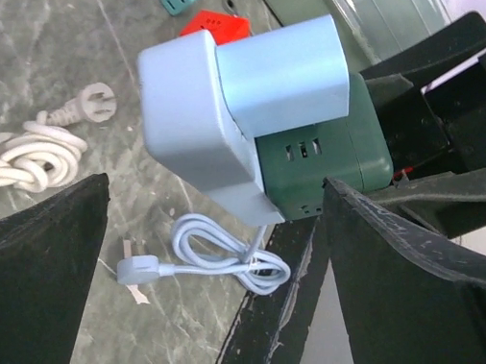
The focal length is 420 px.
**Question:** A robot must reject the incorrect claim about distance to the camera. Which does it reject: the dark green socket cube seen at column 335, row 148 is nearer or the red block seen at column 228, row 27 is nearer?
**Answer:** the red block is nearer

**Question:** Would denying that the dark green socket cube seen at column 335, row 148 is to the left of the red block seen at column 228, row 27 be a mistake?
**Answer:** no

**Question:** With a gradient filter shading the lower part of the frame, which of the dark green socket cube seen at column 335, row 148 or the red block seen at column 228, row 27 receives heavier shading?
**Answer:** the dark green socket cube

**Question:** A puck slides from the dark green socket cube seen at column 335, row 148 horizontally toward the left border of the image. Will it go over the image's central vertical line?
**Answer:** yes

